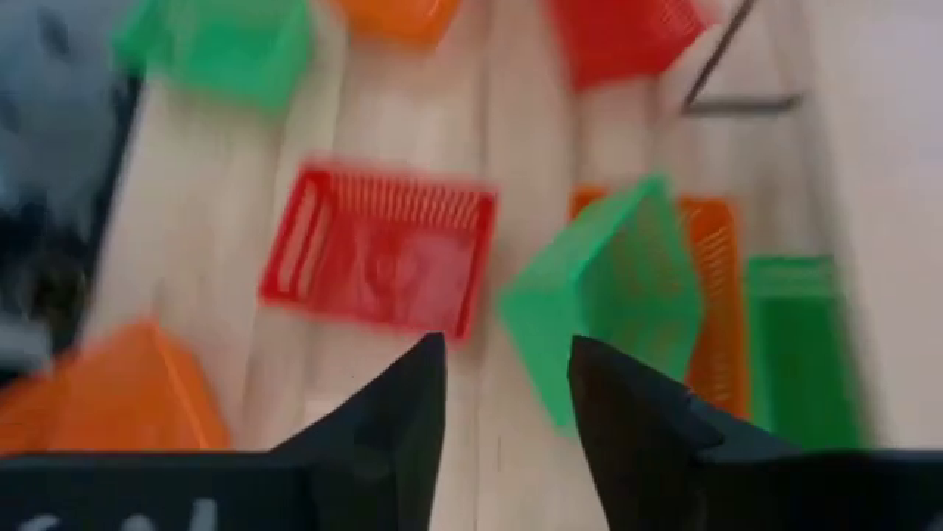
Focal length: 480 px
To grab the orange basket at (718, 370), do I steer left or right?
right

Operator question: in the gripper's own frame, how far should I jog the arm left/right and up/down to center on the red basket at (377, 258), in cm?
left 8.4cm; down 7.5cm

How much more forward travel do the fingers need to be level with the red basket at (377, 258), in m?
0.274m

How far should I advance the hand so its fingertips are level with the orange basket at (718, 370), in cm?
18.8cm

